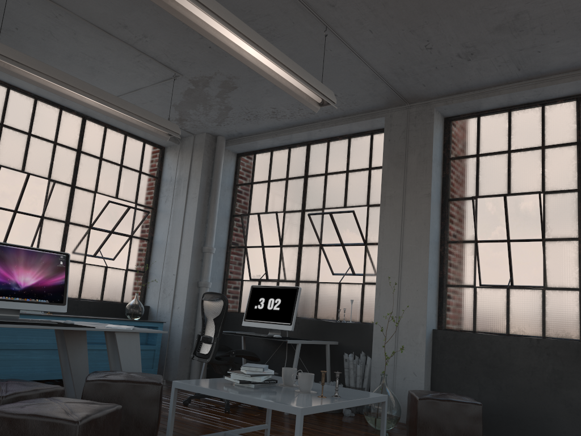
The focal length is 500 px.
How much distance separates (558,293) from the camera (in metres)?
4.52

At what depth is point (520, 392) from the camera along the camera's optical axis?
14.5 ft

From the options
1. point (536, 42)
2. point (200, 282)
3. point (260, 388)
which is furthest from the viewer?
point (200, 282)

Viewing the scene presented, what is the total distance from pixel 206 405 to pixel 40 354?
5.73 ft

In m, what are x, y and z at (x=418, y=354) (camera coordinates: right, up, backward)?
(1.23, -1.18, -4.84)

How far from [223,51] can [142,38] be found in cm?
73

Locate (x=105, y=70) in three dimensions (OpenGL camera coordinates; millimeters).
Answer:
(-1919, 1682, -5226)

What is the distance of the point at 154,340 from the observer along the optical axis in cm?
617

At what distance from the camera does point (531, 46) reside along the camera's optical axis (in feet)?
13.7

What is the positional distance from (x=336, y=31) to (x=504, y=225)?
7.95 ft

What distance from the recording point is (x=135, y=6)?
13.4ft

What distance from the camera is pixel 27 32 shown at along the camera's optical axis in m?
4.62

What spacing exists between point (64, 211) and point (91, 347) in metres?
1.70

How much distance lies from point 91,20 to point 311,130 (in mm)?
2742

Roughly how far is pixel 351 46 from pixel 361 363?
3.09 meters

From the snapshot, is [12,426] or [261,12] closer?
[12,426]

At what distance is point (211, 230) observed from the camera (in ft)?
21.8

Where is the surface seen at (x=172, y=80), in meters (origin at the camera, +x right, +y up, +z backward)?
(-1.25, 1.60, -5.34)

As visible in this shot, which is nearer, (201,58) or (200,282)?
(201,58)

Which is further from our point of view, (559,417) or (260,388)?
(559,417)

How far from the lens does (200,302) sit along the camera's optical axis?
6.49 m

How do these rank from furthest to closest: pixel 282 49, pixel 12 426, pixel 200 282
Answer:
pixel 200 282 > pixel 282 49 > pixel 12 426

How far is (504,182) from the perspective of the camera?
498 centimetres
